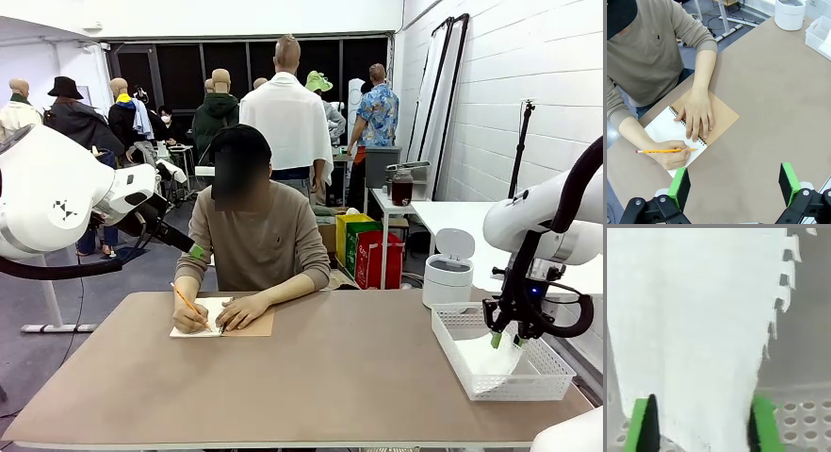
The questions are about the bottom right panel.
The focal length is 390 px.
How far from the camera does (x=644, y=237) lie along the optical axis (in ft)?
0.652

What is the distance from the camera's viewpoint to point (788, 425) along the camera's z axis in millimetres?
230

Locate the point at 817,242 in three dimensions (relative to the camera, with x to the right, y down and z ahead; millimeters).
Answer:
(51, -50, 194)

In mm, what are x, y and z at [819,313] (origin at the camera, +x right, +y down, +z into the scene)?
(57, -15, 216)

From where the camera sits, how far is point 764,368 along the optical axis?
0.794ft

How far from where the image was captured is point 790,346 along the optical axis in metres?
0.230

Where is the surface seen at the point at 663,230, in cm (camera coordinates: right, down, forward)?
(-2.8, -5.5, 19.1)

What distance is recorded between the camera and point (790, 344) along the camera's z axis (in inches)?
9.02

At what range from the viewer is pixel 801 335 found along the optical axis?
225mm

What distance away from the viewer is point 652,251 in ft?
0.655

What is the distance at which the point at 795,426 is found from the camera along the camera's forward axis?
229mm

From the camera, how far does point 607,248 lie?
20.9 cm
